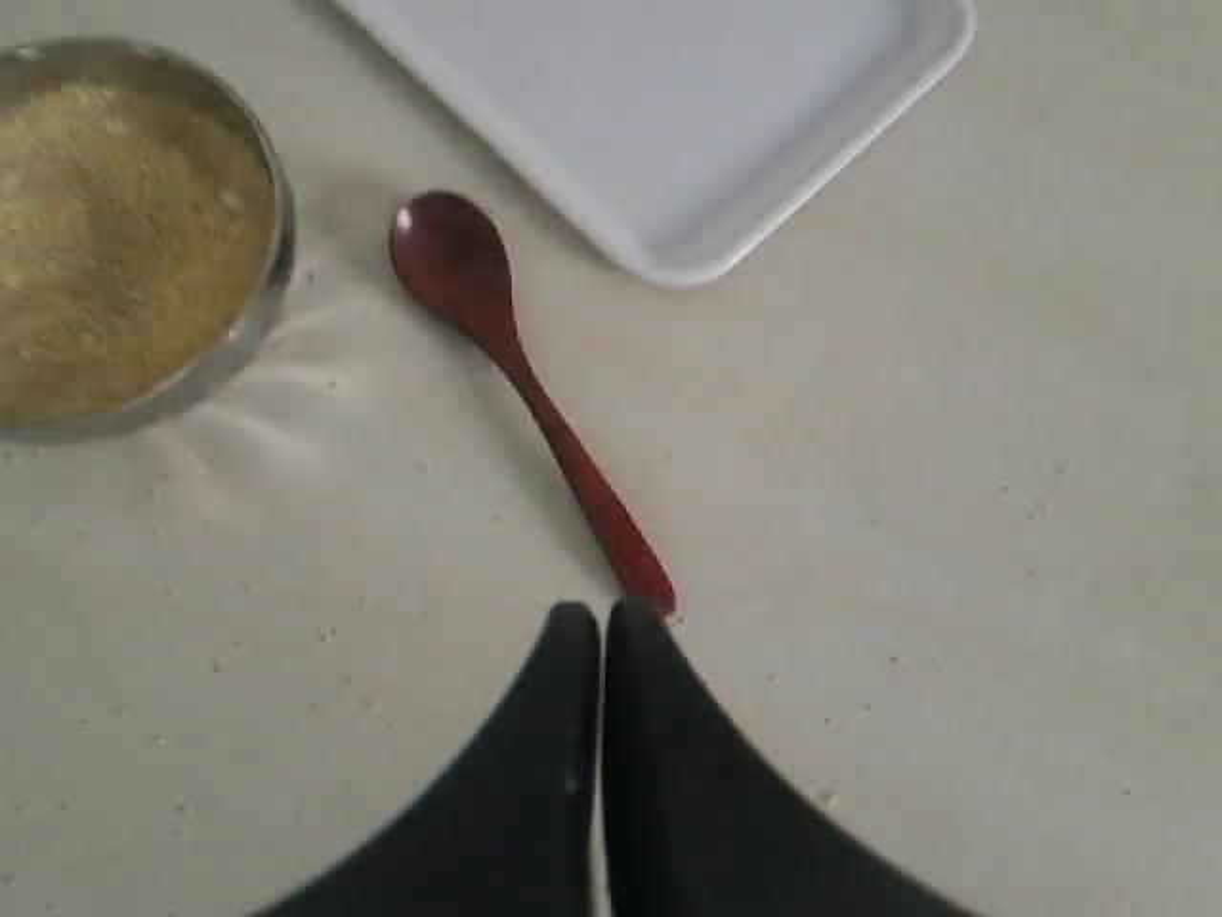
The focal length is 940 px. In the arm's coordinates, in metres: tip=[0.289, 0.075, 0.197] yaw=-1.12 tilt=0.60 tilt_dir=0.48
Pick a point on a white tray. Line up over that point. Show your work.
White tray: at (676, 125)
Spot straight below the gripper: (602, 659)
Error right in the picture: about 0.027 m
Error up in the picture: about 0.210 m
Picture right, in the arm's axes = (cos(yaw), sin(yaw)) = (cos(-1.12), sin(-1.12)) = (0.436, -0.900)
Picture up, in the arm's axes = (-sin(yaw), cos(yaw)) = (0.900, 0.436)
Move = error right * picture right + error up * picture up = 0.027 * (0.436, -0.900) + 0.210 * (0.900, 0.436) = (0.201, 0.067) m
Goal = tip + move = (0.289, 0.075) + (0.201, 0.067) = (0.490, 0.142) m
Length of the move = sqrt(0.201^2 + 0.067^2) = 0.212 m
Lined up before the move (within 0.02 m)? 0.212 >= 0.02, so no
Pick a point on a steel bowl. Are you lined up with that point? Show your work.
Steel bowl: at (111, 62)
Spot straight below the gripper: (602, 659)
Error right in the picture: about -0.166 m
Error up in the picture: about 0.192 m
Picture right, in the arm's axes = (cos(yaw), sin(yaw)) = (cos(-1.12), sin(-1.12)) = (0.436, -0.900)
Picture up, in the arm's axes = (-sin(yaw), cos(yaw)) = (0.900, 0.436)
Move = error right * picture right + error up * picture up = -0.166 * (0.436, -0.900) + 0.192 * (0.900, 0.436) = (0.100, 0.233) m
Goal = tip + move = (0.289, 0.075) + (0.100, 0.233) = (0.389, 0.308) m
Length of the move = sqrt(0.100^2 + 0.233^2) = 0.254 m
Lined up (within 0.02 m)? 0.254 >= 0.02, so no
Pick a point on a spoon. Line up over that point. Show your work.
Spoon: at (447, 249)
Spot straight below the gripper: (602, 659)
Error right in the picture: about -0.059 m
Error up in the picture: about 0.146 m
Picture right, in the arm's axes = (cos(yaw), sin(yaw)) = (cos(-1.12), sin(-1.12)) = (0.436, -0.900)
Picture up, in the arm's axes = (-sin(yaw), cos(yaw)) = (0.900, 0.436)
Move = error right * picture right + error up * picture up = -0.059 * (0.436, -0.900) + 0.146 * (0.900, 0.436) = (0.106, 0.117) m
Goal = tip + move = (0.289, 0.075) + (0.106, 0.117) = (0.395, 0.192) m
Length of the move = sqrt(0.106^2 + 0.117^2) = 0.158 m
Lined up before the move (within 0.02 m)? 0.158 >= 0.02, so no
